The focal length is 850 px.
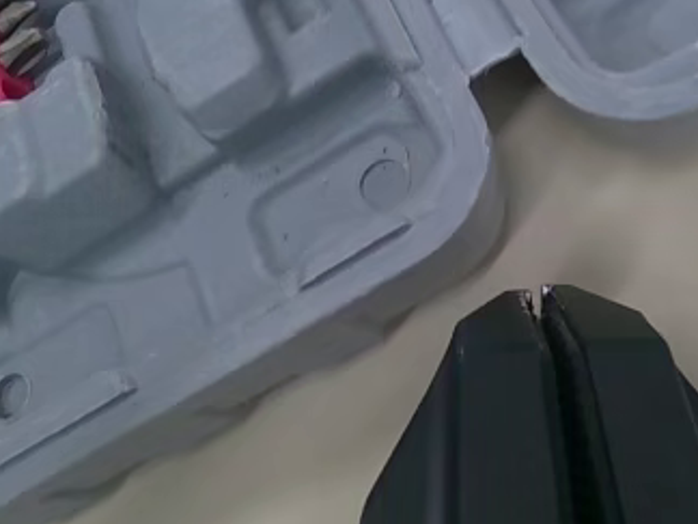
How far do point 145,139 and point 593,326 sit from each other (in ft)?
0.30

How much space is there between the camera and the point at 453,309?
122 millimetres

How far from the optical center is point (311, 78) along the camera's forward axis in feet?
0.44

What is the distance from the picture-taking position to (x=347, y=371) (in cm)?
12.3

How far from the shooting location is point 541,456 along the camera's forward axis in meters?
0.07

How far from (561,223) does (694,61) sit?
0.095 ft

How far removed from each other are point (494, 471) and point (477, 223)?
0.05 meters

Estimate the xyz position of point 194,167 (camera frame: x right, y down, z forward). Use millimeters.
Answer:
(-25, -15, 141)

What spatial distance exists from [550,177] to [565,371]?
48 mm

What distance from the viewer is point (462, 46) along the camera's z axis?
0.375ft

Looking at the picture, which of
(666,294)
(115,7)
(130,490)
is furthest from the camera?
(115,7)

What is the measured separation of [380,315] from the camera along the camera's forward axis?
0.12 meters

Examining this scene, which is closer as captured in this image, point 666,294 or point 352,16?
point 666,294

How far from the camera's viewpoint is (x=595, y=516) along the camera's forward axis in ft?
0.20

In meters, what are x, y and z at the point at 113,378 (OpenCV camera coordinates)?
(-0.031, 0.015, 0.117)

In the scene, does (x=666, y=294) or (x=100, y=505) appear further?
(x=100, y=505)

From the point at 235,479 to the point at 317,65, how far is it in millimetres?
64

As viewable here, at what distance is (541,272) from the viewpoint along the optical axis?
4.61 inches

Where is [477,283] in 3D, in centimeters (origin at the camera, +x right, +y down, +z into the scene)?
(1.9, 0.3, 12.1)

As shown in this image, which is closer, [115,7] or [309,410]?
[309,410]

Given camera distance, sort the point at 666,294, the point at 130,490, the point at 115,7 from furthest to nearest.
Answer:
the point at 115,7
the point at 130,490
the point at 666,294

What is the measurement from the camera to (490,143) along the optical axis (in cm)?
10.6

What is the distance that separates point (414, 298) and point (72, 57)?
0.08m
